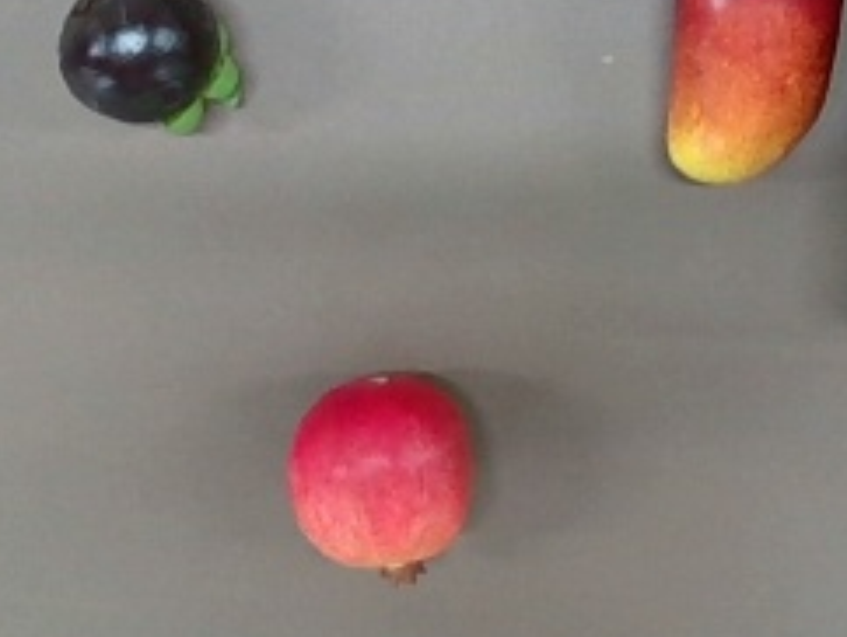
What's the pomegranate's width, in mm?

About 72 mm.

From the camera, how far is the pomegranate, in mm?

538 mm or so.

